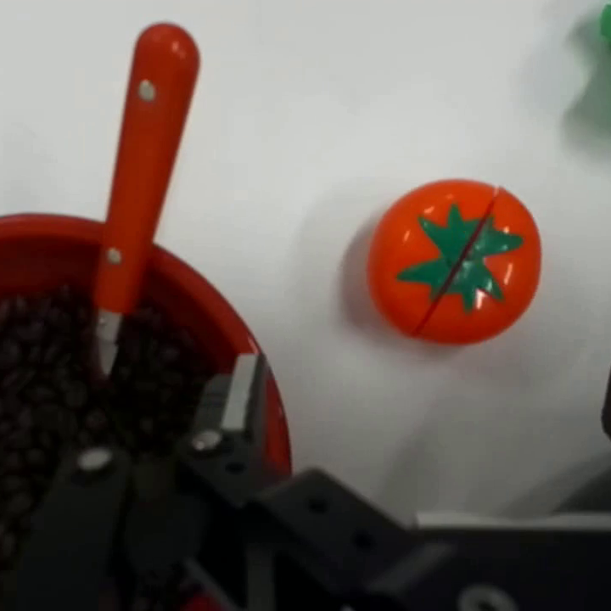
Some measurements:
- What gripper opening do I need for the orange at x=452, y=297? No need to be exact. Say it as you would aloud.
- Six centimetres.
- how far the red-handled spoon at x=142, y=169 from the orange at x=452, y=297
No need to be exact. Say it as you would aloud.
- Ten centimetres.
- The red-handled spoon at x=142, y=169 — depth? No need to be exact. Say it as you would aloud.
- Seventeen centimetres.
